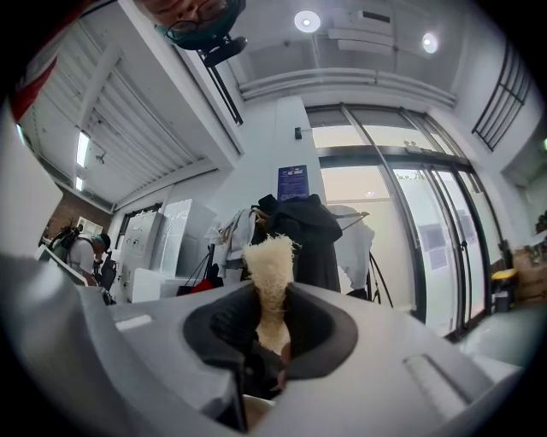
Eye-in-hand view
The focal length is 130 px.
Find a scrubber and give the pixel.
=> (x=272, y=274)
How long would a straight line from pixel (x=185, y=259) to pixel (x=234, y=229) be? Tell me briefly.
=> Close to 21.2 inches.
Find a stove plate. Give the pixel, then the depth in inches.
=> I don't see any stove plate in this image.
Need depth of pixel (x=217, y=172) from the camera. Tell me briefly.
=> Around 66.8 inches.
